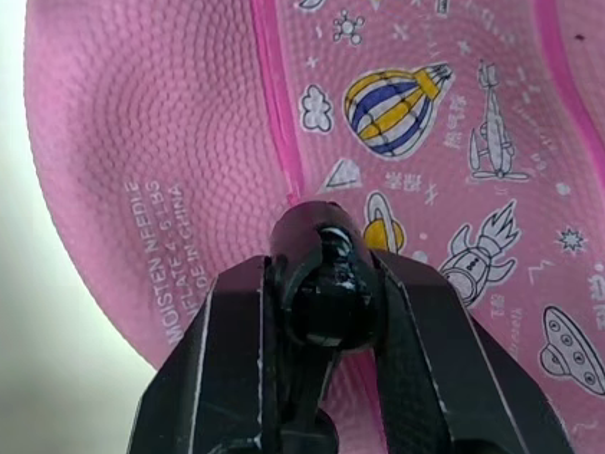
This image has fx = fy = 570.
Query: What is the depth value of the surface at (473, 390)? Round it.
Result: It's 7 cm away.
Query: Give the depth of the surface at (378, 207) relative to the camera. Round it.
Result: Depth: 11 cm.
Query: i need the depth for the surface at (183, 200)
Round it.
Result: Depth: 10 cm.
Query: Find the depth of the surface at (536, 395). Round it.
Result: It's 7 cm away.
